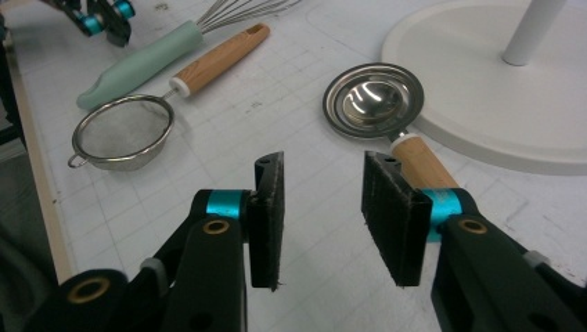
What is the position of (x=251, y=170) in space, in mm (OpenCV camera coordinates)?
(-30, 4, 211)

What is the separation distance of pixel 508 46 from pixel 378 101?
0.376 ft

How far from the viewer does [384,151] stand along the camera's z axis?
0.21 metres

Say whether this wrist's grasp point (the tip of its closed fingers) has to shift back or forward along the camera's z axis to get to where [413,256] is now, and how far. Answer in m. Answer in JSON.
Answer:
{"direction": "back", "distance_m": 0.034}

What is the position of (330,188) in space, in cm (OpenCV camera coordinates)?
(2.4, 1.5, 19.6)

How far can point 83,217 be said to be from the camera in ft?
0.66

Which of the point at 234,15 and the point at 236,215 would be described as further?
the point at 234,15

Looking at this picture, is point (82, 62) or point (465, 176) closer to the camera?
point (465, 176)

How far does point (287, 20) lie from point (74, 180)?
25.5 centimetres

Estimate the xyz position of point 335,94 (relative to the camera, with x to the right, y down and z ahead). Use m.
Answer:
(0.033, -0.055, 0.235)

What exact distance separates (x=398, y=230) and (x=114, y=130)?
0.23m

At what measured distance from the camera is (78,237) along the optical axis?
0.19 meters

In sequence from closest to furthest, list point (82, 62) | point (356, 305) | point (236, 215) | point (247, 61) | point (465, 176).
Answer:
point (236, 215)
point (356, 305)
point (465, 176)
point (247, 61)
point (82, 62)

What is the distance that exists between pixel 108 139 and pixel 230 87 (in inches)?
4.16

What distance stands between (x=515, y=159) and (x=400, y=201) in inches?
6.10

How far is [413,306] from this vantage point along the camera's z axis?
0.496 feet

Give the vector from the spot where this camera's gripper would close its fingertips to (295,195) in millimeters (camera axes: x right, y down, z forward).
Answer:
(-8, 13, 84)

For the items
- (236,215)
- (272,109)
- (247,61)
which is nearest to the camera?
(236,215)

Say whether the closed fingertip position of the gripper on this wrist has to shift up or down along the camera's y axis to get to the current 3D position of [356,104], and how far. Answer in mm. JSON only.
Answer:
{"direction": "up", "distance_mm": 52}

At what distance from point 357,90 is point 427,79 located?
0.06 metres

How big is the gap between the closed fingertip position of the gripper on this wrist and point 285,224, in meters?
0.08

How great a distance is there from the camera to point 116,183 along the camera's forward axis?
0.22 m

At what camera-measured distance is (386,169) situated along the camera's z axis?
0.303ft

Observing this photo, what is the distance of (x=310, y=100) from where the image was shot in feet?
0.81

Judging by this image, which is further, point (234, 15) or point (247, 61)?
point (234, 15)

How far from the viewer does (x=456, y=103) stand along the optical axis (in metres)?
0.22

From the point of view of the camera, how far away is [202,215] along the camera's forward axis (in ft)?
0.25
